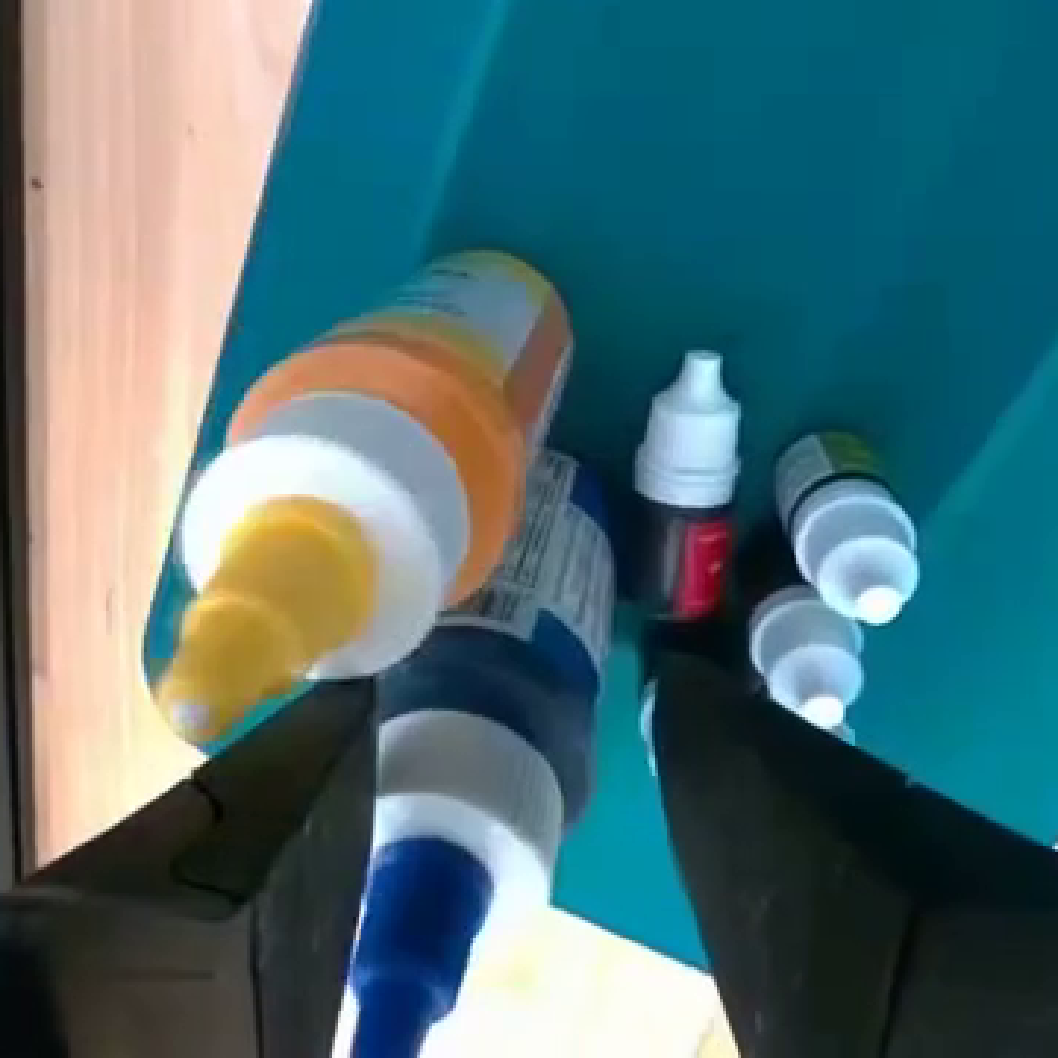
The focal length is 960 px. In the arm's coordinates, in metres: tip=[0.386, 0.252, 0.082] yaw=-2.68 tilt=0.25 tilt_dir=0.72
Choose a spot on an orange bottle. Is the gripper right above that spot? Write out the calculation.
Orange bottle: at (392, 483)
Spot straight below the gripper: (549, 635)
Gap right in the picture: about -0.012 m
Gap up in the picture: about 0.029 m
Picture right, in the arm's axes = (cos(yaw), sin(yaw)) = (cos(-2.68), sin(-2.68)) = (-0.895, -0.445)
Picture up, in the arm's axes = (-sin(yaw), cos(yaw)) = (0.445, -0.895)
Move = gap right * picture right + gap up * picture up = -0.012 * (-0.895, -0.445) + 0.029 * (0.445, -0.895) = (0.024, -0.021) m
New position = tip + move = (0.386, 0.252) + (0.024, -0.021) = (0.410, 0.231) m
Distance to move = sqrt(0.024^2 + (-0.021)^2) = 0.032 m
Lined up (within 0.02 m)? 0.032 >= 0.02, so no
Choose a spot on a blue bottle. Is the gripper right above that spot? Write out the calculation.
Blue bottle: at (474, 780)
Spot straight below the gripper: (549, 635)
Gap right in the picture: about -0.004 m
Gap up in the picture: about -0.006 m
Picture right, in the arm's axes = (cos(yaw), sin(yaw)) = (cos(-2.68), sin(-2.68)) = (-0.895, -0.445)
Picture up, in the arm's axes = (-sin(yaw), cos(yaw)) = (0.445, -0.895)
Move = gap right * picture right + gap up * picture up = -0.004 * (-0.895, -0.445) + (-0.006) * (0.445, -0.895) = (0.001, 0.007) m
New position = tip + move = (0.386, 0.252) + (0.001, 0.007) = (0.387, 0.259) m
Distance to move = sqrt(0.001^2 + 0.007^2) = 0.007 m
Lined up (within 0.02 m)? 0.007 < 0.02, so yes
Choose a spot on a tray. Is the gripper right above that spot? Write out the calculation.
Tray: at (906, 239)
Spot straight below the gripper: (549, 635)
Gap right in the picture: about 0.047 m
Gap up in the picture: about 0.043 m
Picture right, in the arm's axes = (cos(yaw), sin(yaw)) = (cos(-2.68), sin(-2.68)) = (-0.895, -0.445)
Picture up, in the arm's axes = (-sin(yaw), cos(yaw)) = (0.445, -0.895)
Move = gap right * picture right + gap up * picture up = 0.047 * (-0.895, -0.445) + 0.043 * (0.445, -0.895) = (-0.023, -0.059) m
New position = tip + move = (0.386, 0.252) + (-0.023, -0.059) = (0.363, 0.193) m
Distance to move = sqrt((-0.023)^2 + (-0.059)^2) = 0.063 m
Lined up (within 0.02 m)? 0.063 >= 0.02, so no
